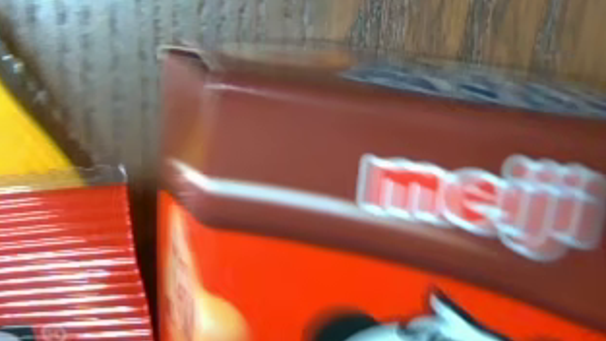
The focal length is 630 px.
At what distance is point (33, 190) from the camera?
0.339ft

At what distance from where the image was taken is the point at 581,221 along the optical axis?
0.064 m

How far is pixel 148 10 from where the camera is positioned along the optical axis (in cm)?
10.7

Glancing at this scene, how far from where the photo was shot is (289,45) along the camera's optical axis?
104 mm

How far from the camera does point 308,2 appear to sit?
102 millimetres

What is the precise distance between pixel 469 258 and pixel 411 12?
0.155 feet

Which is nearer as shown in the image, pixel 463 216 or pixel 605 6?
pixel 463 216

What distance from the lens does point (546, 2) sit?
0.095 metres

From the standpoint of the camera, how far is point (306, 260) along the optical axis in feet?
0.235

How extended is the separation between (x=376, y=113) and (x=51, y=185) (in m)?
0.061

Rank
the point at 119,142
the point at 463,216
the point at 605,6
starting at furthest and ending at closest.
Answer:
1. the point at 119,142
2. the point at 605,6
3. the point at 463,216

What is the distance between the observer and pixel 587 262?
0.065 m

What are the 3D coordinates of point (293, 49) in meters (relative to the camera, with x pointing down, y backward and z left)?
(-0.019, -0.104, 0.001)

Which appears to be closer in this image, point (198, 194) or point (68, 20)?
point (198, 194)

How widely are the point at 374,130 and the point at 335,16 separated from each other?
0.040 meters

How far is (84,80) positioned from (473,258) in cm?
7.5

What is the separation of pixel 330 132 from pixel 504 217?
2.1cm

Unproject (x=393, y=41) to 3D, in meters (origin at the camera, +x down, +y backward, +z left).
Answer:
(-0.021, -0.101, -0.015)

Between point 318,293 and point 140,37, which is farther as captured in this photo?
point 140,37

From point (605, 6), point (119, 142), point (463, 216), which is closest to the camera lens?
point (463, 216)

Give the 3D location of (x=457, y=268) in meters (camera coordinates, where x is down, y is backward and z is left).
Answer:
(0.011, -0.068, -0.017)

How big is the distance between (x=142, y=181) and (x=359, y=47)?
45 millimetres

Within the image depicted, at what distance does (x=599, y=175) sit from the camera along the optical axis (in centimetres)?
6.3
